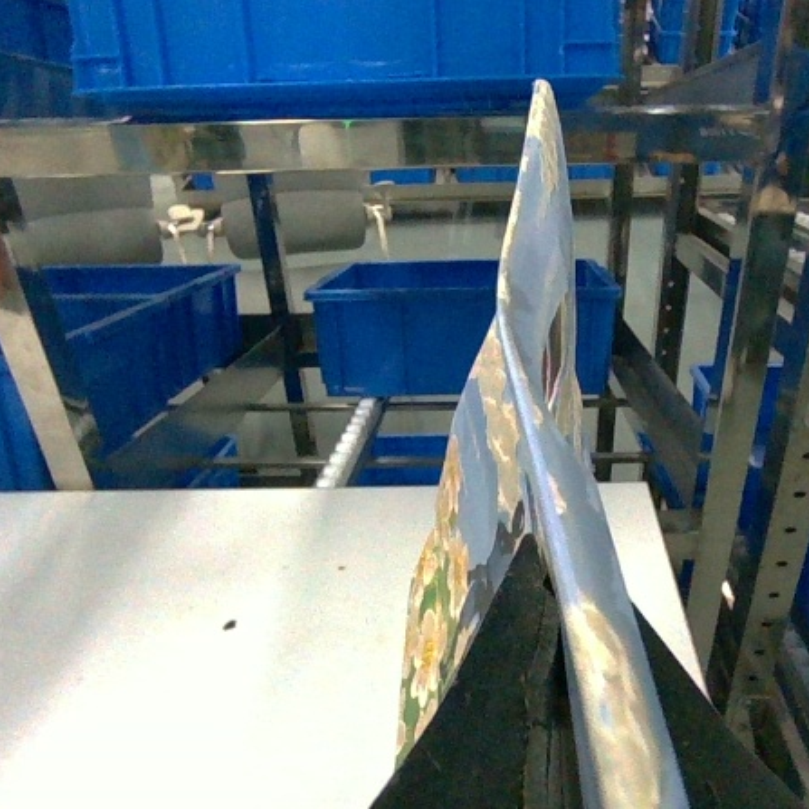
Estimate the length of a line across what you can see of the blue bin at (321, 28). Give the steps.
Physical size ≈ 39.1 cm
Endpoints: (75, 28), (618, 28)
Apparent size = 618 − 75 = 543 px
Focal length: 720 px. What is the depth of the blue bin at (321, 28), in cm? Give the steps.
Depth = focal length × physical size ÷ apparent size = 720 × 39.1 ÷ 543 = 51.8 cm
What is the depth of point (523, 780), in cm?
6.0
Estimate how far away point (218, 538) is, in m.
0.652
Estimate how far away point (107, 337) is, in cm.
93.2
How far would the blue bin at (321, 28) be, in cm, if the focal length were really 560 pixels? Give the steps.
Depth = focal length × physical size ÷ apparent size = 560 × 39.1 ÷ 543 = 40.3 cm
